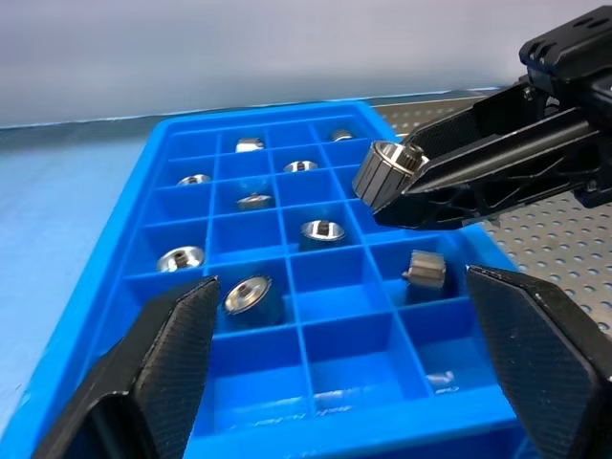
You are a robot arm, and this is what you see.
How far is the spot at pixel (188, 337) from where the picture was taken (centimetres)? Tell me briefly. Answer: The spot at pixel (188, 337) sits about 8.0 cm away.
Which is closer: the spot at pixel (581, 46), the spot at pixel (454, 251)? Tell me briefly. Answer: It looks like the spot at pixel (581, 46) is nearer.
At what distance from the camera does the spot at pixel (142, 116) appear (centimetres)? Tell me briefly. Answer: Maybe 58.1 cm.
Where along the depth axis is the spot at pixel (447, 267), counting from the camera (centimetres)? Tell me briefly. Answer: The depth is 23.7 cm.
